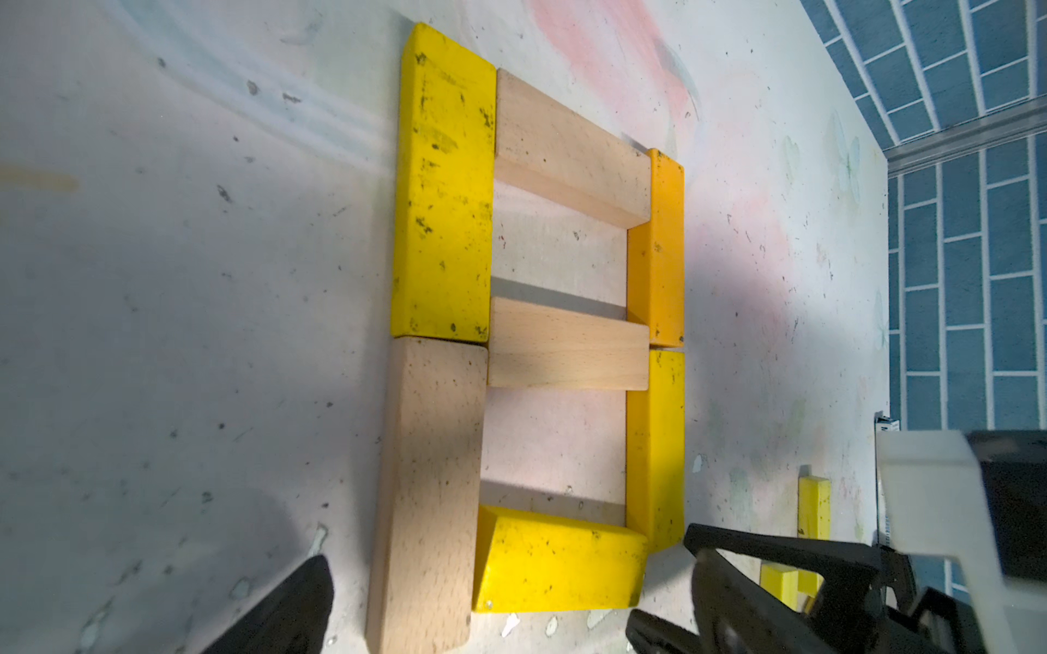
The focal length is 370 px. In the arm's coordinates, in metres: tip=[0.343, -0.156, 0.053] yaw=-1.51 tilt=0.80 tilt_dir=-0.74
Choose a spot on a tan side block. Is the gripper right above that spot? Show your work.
Tan side block: at (423, 497)
Spot straight below the gripper: (462, 524)
Gap right in the image ~ -0.013 m
Gap up in the image ~ 0.010 m
Image right, in the arm's axes = (cos(yaw), sin(yaw)) = (cos(-1.51), sin(-1.51)) = (0.061, -0.998)
Image up, in the arm's axes = (-sin(yaw), cos(yaw)) = (0.998, 0.061)
Move = gap right * image right + gap up * image up = -0.013 * (0.061, -0.998) + 0.010 * (0.998, 0.061) = (0.009, 0.014) m
Goal = tip + move = (0.343, -0.156) + (0.009, 0.014) = (0.352, -0.142) m
Distance to move = sqrt(0.009**2 + 0.014**2) = 0.017 m
Lined up (within 0.02 m)? 0.017 < 0.02, so yes
